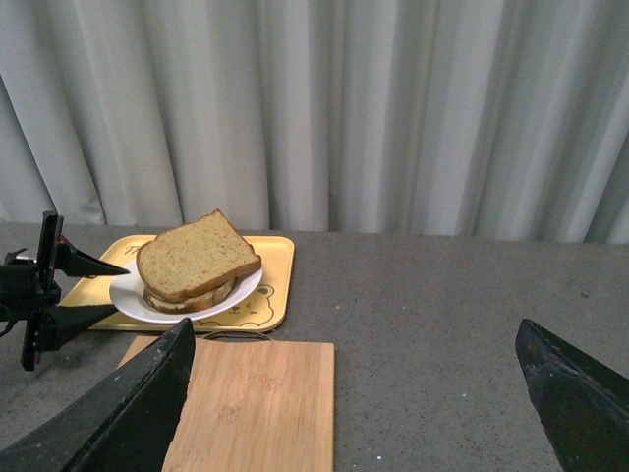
The separation between the fingertips and the bamboo board located at (258, 410) measures 31 cm.
